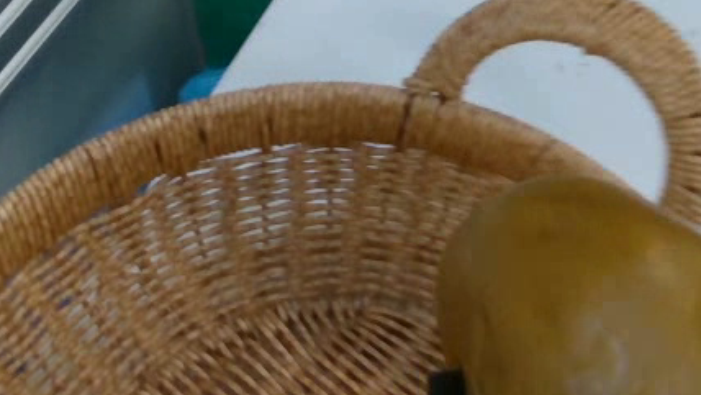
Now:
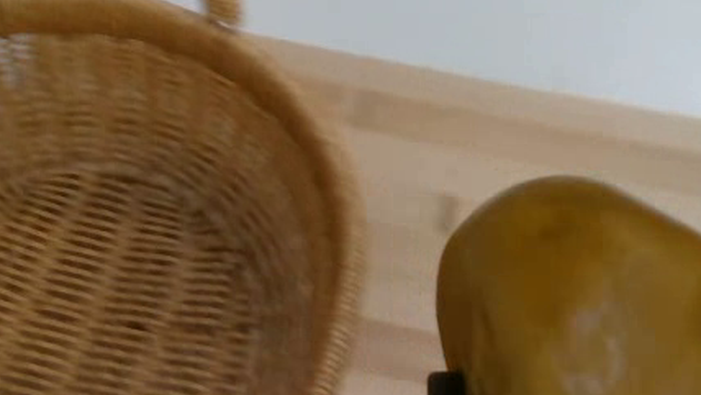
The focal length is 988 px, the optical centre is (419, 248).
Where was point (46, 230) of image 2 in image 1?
[358, 379]
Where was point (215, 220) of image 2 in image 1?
out of view
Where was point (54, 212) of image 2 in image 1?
[373, 359]
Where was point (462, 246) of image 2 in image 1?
moved
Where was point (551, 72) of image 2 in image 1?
out of view
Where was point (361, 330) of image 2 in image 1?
out of view
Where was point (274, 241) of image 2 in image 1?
out of view
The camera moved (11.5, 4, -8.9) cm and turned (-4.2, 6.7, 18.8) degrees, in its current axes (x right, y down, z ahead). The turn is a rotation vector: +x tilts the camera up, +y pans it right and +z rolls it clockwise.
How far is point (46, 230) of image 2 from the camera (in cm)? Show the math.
Match in image 1: (358, 379)
Lens distortion: small
With the camera's turn undone = (358, 379) rotated by (4.2, -6.7, -18.8) degrees = (278, 340)
Parallax in x = 278 - 46 = 232 px
Pixels from centre = 278 - 419 = -141 px
Depth = (focal length * move right - pixels from centre * move ahead) / parallax = (988 * 11.5 - (-141) * (-8.9)) / 232 = (11362 - 1254.9) / 232 = 10107.1 / 232 = 43.6 cm
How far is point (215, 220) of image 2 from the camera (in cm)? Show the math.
Match in image 1: out of view, so can't triangulate
Depth ~ 44.0 cm
